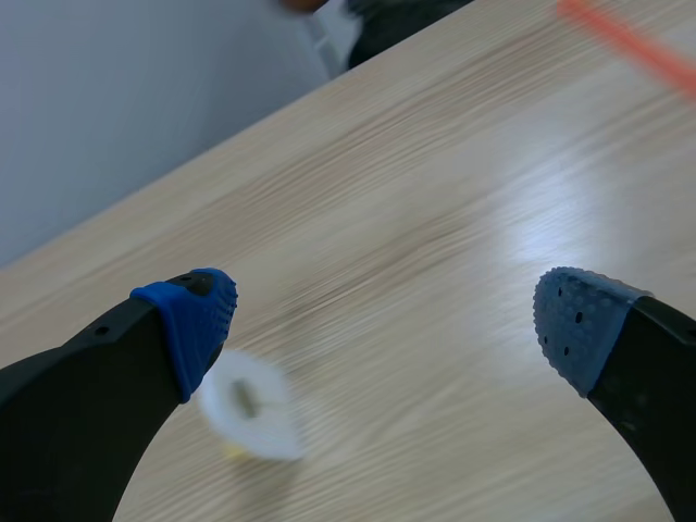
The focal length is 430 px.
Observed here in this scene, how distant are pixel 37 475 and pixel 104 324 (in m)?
0.026

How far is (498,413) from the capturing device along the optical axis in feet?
0.765

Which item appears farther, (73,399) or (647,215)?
(647,215)

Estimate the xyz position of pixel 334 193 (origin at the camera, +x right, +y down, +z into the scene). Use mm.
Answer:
(-14, -62, 347)

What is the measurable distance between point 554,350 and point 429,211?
21.3 cm

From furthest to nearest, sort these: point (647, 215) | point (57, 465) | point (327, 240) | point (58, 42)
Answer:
1. point (58, 42)
2. point (327, 240)
3. point (647, 215)
4. point (57, 465)

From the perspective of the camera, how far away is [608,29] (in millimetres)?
332

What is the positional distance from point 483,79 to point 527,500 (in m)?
0.307

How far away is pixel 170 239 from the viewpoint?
15.35 inches

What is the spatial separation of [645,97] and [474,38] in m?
0.153

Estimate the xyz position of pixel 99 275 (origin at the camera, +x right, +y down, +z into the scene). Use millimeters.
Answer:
(-238, 6, 400)

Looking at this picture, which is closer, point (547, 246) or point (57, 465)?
point (57, 465)

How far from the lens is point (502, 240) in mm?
280

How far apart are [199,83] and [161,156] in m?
0.121

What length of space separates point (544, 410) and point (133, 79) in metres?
0.607

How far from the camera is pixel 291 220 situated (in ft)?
1.148

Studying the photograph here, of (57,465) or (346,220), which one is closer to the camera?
(57,465)

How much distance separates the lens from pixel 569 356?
100 mm

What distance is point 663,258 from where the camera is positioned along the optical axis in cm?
24.2

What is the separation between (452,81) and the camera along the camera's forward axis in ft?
1.188

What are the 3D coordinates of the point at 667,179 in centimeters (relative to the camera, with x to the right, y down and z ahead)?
(19.5, -5.5, 26.2)

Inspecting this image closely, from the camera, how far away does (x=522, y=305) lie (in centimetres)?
25.6

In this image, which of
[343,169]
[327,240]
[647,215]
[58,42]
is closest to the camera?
[647,215]
